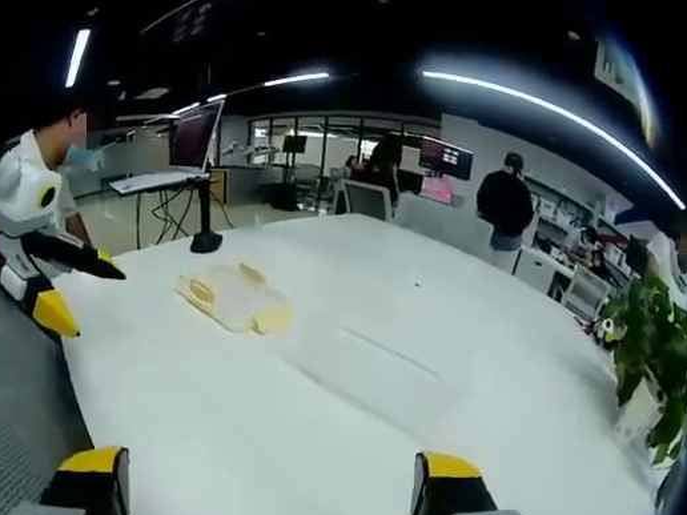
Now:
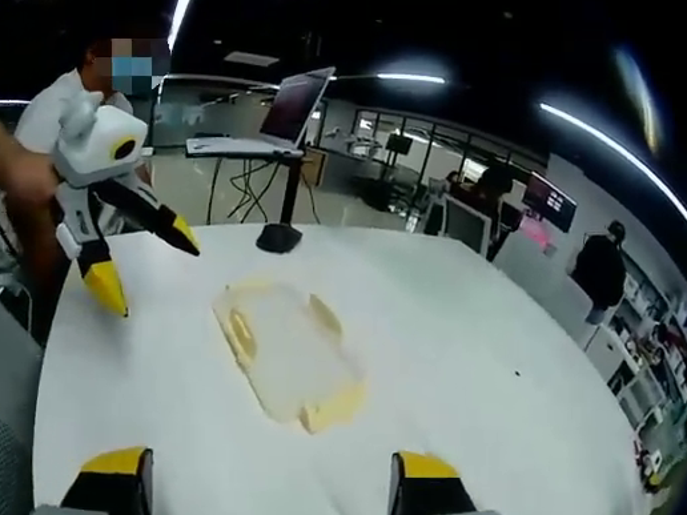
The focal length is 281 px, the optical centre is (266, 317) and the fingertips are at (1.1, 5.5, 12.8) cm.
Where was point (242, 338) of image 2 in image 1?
[202, 295]
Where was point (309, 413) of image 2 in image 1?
[258, 322]
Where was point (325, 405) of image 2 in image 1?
[266, 314]
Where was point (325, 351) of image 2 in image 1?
[259, 294]
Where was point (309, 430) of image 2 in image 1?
[260, 332]
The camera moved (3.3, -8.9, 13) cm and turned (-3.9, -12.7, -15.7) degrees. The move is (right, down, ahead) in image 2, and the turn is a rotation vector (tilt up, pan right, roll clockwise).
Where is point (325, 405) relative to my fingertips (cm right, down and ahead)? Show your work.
Match in image 1: (266, 314)
Lens distortion: small
Corrected for the turn = (266, 314) rotated by (3.9, 12.7, 15.7) degrees = (332, 303)
Disparity in y = 303 - 405 = -102 px
Pixels from centre = 303 - 317 = -14 px
Depth = (focal length * move down - pixels from centre * move ahead) / disparity = (281 * (-8.9) - (-14) * 13) / (-102) = (-2500.9 - (-182)) / (-102) = -2318.9 / (-102) = 22.7 cm
Right of the camera ~ 5.0 cm
Down from the camera ~ 7.5 cm
Offset = (right, down, depth) - fingertips = (5.0, 7.5, 22.7) - (1.1, 5.5, 12.8) = (3.9, 2.0, 9.9) cm
Would closing now pinch that exact spot? no
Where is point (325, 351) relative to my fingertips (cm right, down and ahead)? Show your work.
Match in image 1: (259, 294)
Lens distortion: small
Corrected for the turn = (259, 294) rotated by (3.9, 12.7, 15.7) degrees = (331, 282)
Disparity in y = 282 - 351 = -69 px
Pixels from centre = 282 - 317 = -35 px
Depth = (focal length * move down - pixels from centre * move ahead) / disparity = (281 * (-8.9) - (-35) * 13) / (-69) = (-2500.9 - (-455)) / (-69) = -2045.9 / (-69) = 29.7 cm
Right of the camera = (x - centre x) * depth / focal length = (325 - 266) * 29.7 / 281 = 6.2 cm
Down from the camera = (y - centre y) * depth / focal length = (351 - 317) * 29.7 / 281 = 3.6 cm
Offset = (right, down, depth) - fingertips = (6.2, 3.6, 29.7) - (1.1, 5.5, 12.8) = (5.1, -1.9, 16.9) cm
Would closing now pinch that exact spot? no
